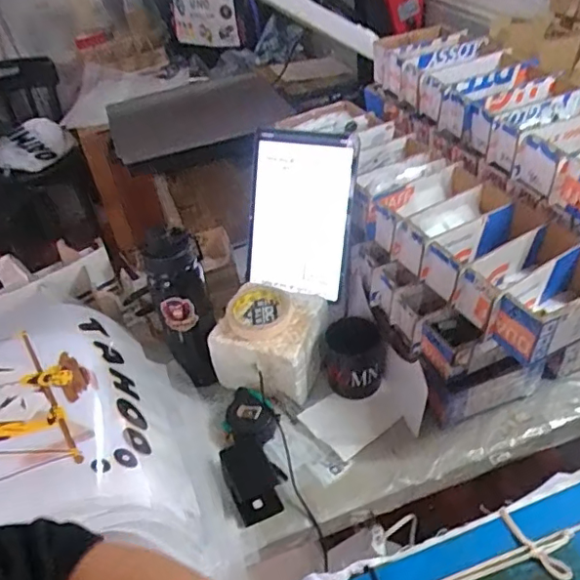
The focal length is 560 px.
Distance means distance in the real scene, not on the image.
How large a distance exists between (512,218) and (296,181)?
32.7 centimetres

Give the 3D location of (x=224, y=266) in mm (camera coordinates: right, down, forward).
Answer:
(-125, -45, 1060)

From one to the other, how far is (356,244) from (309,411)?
0.855 ft

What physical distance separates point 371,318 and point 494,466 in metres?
0.266

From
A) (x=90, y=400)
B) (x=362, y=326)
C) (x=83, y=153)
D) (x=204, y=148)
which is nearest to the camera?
(x=90, y=400)

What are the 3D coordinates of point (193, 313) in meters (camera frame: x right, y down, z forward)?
(-0.134, 0.033, 0.779)

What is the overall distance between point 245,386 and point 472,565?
432mm

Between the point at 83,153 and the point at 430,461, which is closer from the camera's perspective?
the point at 430,461

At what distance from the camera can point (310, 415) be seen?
81.4cm

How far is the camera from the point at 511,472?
77.4 centimetres

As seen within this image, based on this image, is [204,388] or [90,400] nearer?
[90,400]

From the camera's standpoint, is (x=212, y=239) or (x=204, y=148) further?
(x=204, y=148)

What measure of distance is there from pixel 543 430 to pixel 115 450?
0.565m

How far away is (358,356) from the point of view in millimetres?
768

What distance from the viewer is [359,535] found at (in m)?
0.750

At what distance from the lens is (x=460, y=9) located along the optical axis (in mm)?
1524

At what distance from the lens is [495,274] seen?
0.713m

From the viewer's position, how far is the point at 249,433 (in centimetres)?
77.8

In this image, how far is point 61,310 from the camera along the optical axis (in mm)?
758

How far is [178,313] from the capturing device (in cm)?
78.0

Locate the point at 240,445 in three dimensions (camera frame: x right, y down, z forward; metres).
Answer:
(-0.068, 0.213, 0.763)

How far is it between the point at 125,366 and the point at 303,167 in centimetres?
39.3

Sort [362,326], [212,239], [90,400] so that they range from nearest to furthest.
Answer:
[90,400], [362,326], [212,239]
